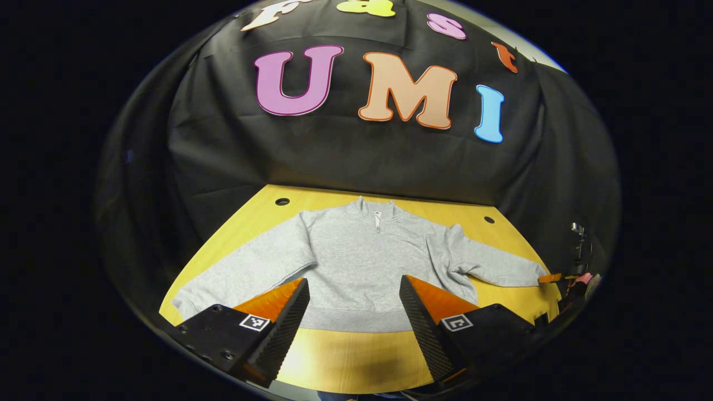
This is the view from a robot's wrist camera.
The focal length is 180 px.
(1) How far off is the grey zip-neck sweatshirt at pixel (362,262) from the point at (330,160)?
A) 62.1 centimetres
B) 28.1 centimetres
C) 41.8 centimetres
Solution: C)
(2) Please report the distance between the lens and the point at (376,278).
A) 70.2 centimetres
B) 9.3 centimetres
C) 35.8 centimetres
D) 18.2 centimetres
Solution: C)
(3) What's the distance between the point at (374,321) and the point at (477,189)?
A) 71.1 centimetres
B) 109.0 centimetres
Solution: A)
(4) Let me know the depth of the point at (330,160).
A) 194.8 centimetres
B) 110.4 centimetres
C) 62.6 centimetres
Solution: C)
(5) What's the range from the camera to the grey zip-neck sweatshirt at pixel (362,262)?
A) 78.8 centimetres
B) 20.5 centimetres
C) 40.1 centimetres
D) 10.4 centimetres
Solution: C)
